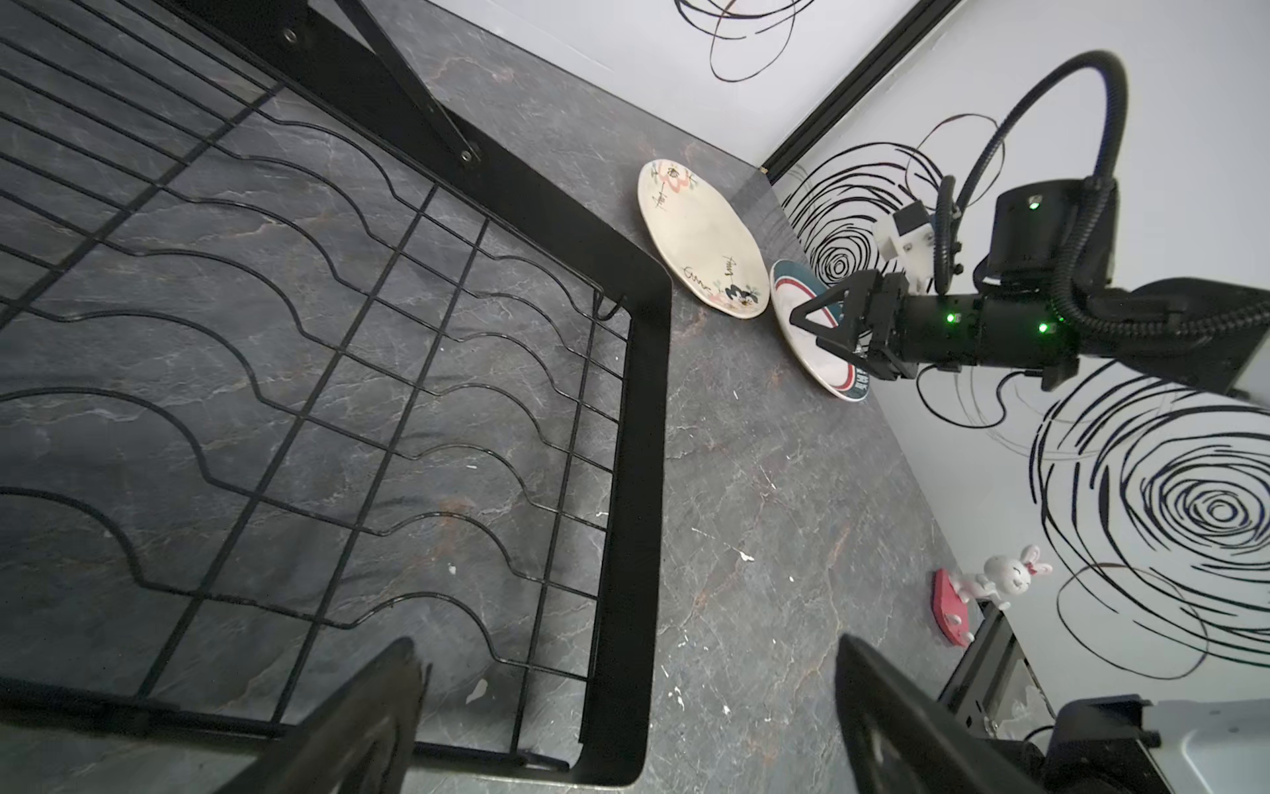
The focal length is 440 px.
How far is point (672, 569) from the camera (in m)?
0.308
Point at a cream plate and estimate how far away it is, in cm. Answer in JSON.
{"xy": [703, 241], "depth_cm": 51.8}
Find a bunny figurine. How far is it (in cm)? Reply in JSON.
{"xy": [1007, 574], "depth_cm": 48.2}
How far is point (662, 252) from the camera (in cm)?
42.9
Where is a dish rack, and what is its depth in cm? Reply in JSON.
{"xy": [337, 345], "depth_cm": 23.0}
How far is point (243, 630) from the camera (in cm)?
17.1
